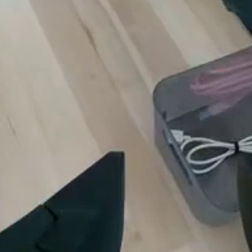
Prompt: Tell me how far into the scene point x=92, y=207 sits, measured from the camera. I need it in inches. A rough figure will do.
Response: 3 in

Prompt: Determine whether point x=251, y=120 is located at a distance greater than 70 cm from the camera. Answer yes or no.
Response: No

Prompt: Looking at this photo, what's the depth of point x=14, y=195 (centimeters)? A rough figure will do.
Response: 43 cm

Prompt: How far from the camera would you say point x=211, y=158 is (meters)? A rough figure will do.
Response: 0.45 m

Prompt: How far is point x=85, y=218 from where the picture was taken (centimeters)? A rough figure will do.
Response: 7 cm

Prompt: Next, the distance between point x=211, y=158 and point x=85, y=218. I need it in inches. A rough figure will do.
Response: 15 in

